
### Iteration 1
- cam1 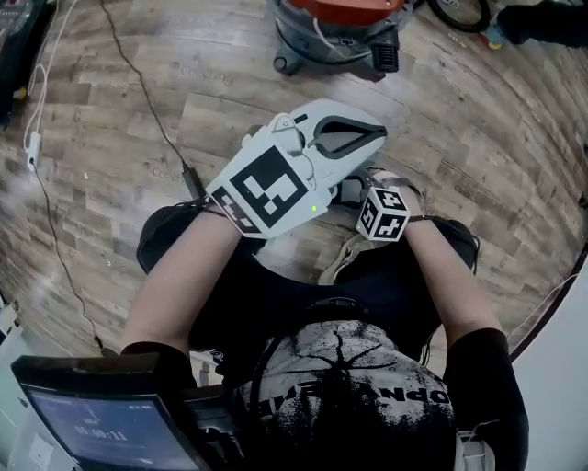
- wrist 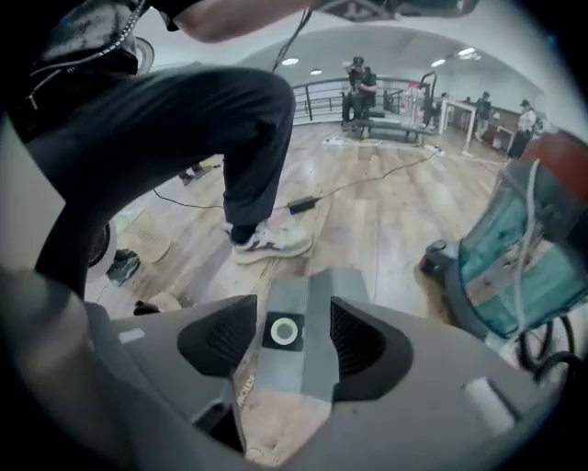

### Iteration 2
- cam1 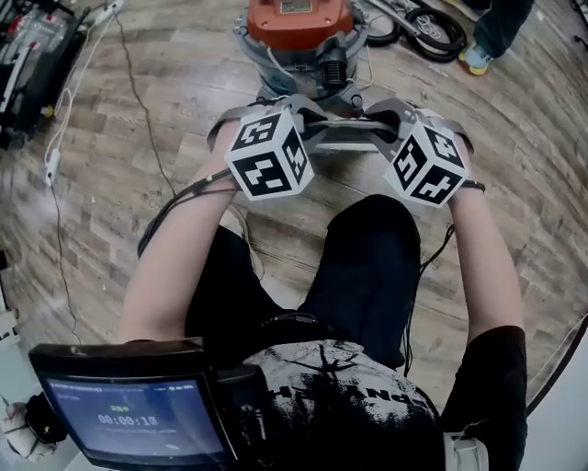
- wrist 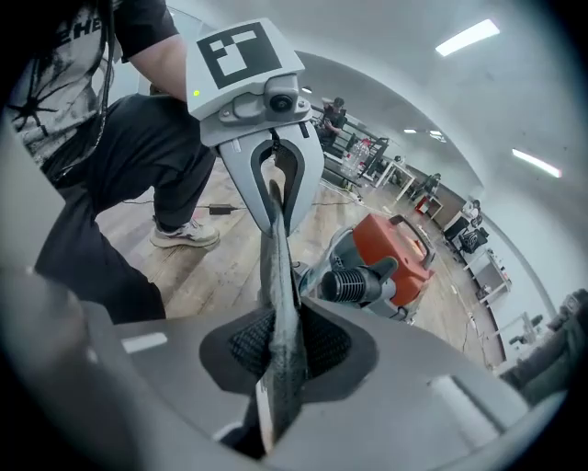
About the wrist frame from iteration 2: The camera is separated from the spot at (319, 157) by 12.7 centimetres.
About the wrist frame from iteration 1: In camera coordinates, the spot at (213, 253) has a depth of 54.4 centimetres.
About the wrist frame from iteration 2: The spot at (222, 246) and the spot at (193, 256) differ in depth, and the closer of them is the spot at (193, 256).
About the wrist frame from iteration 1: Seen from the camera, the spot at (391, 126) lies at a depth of 115.6 centimetres.
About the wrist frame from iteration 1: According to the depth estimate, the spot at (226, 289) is 41.2 centimetres from the camera.
